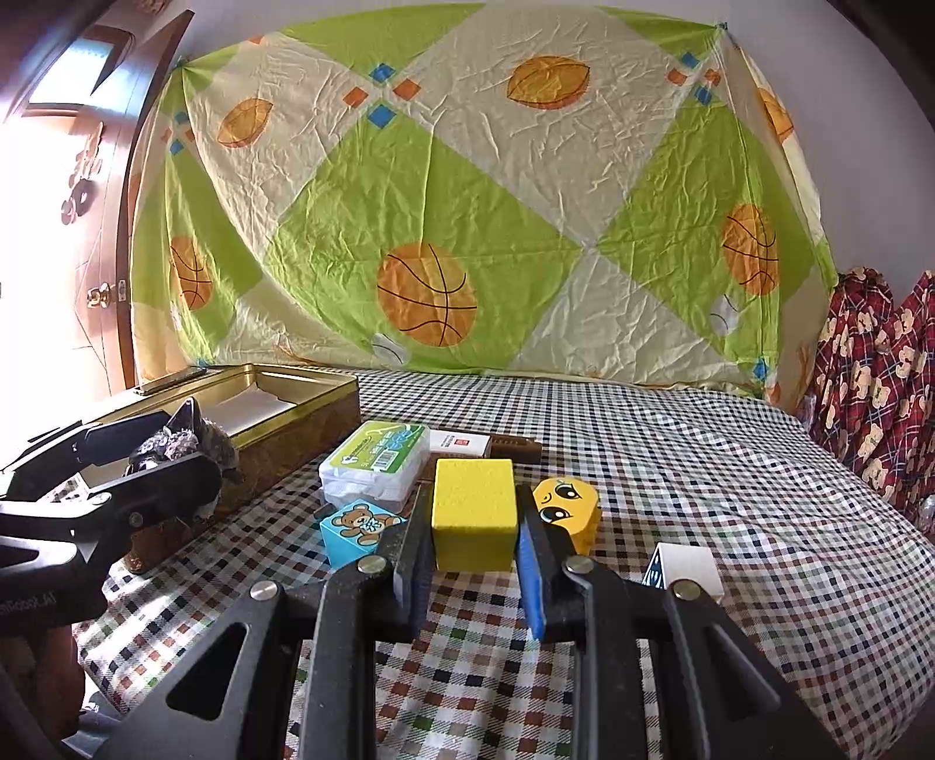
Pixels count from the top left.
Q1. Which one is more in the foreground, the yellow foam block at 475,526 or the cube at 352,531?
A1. the yellow foam block

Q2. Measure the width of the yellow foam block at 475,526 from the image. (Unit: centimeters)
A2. 2.4 centimeters

